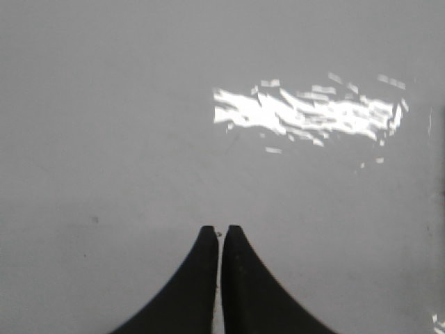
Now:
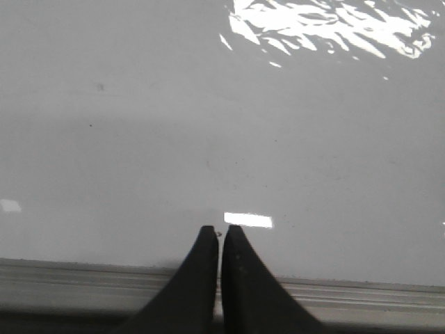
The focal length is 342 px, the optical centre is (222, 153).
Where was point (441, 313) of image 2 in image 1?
out of view
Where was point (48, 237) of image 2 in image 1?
out of view
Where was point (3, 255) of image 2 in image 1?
out of view
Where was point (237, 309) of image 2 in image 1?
on the gripper
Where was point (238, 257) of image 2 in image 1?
on the gripper
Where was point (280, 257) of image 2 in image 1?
out of view
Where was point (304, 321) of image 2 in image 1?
on the gripper
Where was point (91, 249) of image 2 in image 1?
out of view
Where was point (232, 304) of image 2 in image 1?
on the gripper
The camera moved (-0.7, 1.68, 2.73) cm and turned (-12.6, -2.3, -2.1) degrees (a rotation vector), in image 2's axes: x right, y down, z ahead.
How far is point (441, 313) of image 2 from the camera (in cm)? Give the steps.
Match in image 1: out of view, so can't triangulate
Depth ≈ 15.0 cm
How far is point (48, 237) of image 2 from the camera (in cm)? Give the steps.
Match in image 1: out of view, so can't triangulate
Depth ≈ 14.6 cm
